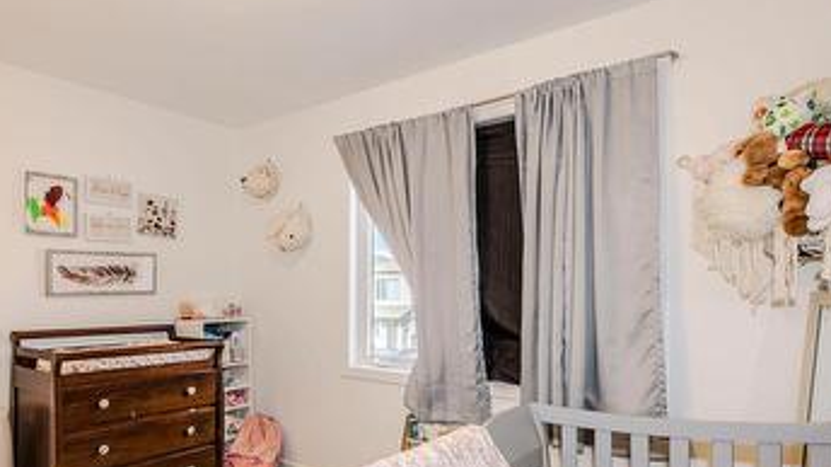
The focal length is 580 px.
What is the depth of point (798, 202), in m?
1.665
